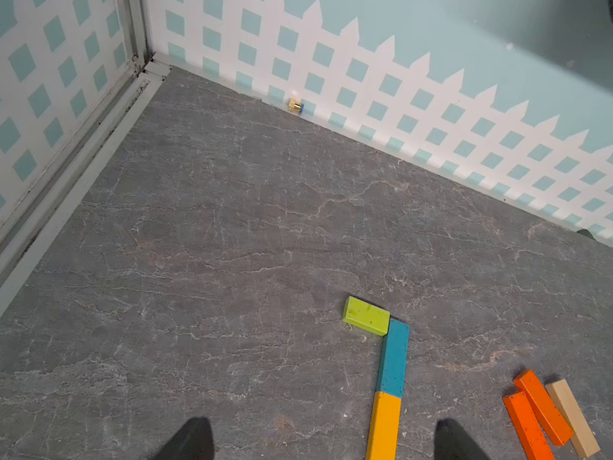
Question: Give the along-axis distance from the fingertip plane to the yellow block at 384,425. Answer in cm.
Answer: 19.5 cm.

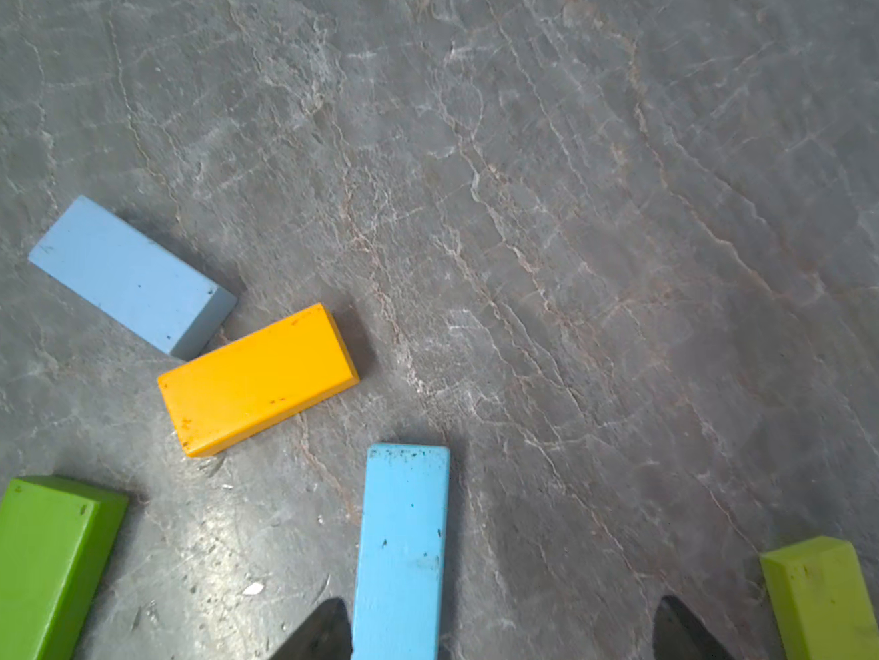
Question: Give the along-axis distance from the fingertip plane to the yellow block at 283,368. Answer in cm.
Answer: 8.1 cm.

